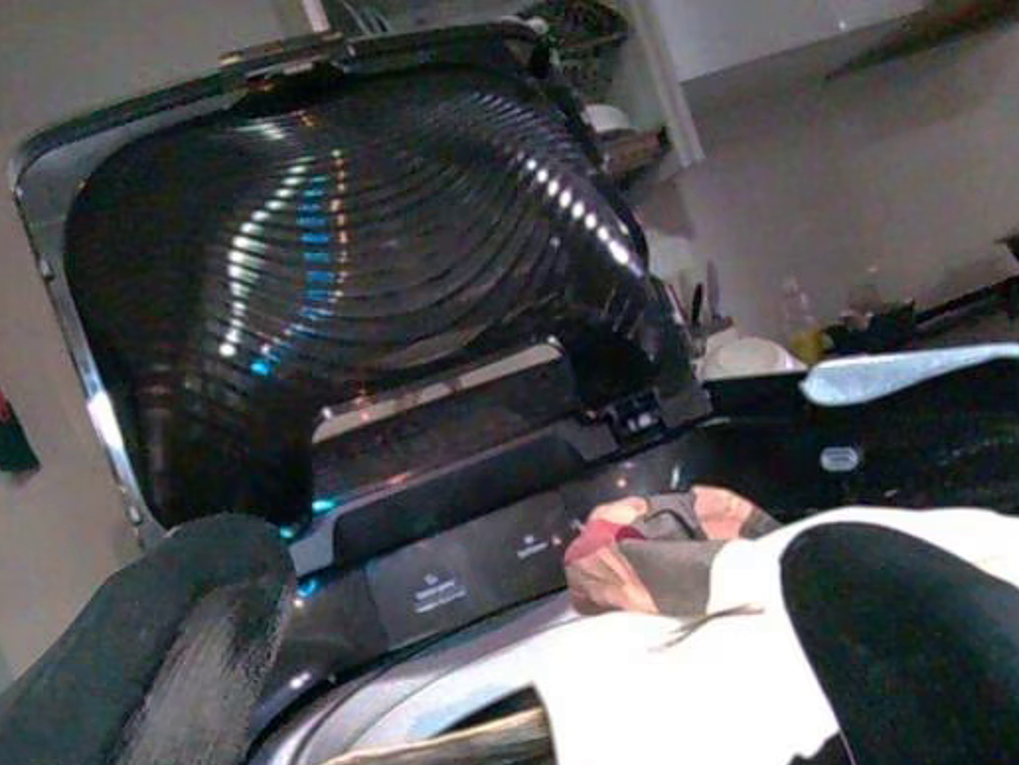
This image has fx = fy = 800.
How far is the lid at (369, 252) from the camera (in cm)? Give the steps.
Real size: about 44.9 cm
Opposite edges: (75, 356), (599, 172)
Size in pixels = sqrt((599 - 75)^2 + (356 - 172)^2) = 555 px
Depth = focal length * real size / size in pixels = 800 * 44.9 / 555 = 64.7 cm
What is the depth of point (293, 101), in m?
0.665
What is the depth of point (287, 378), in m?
0.601
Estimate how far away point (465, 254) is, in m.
0.634
